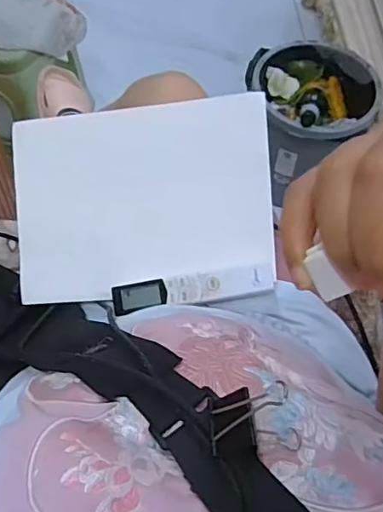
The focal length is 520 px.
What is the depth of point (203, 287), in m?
0.473
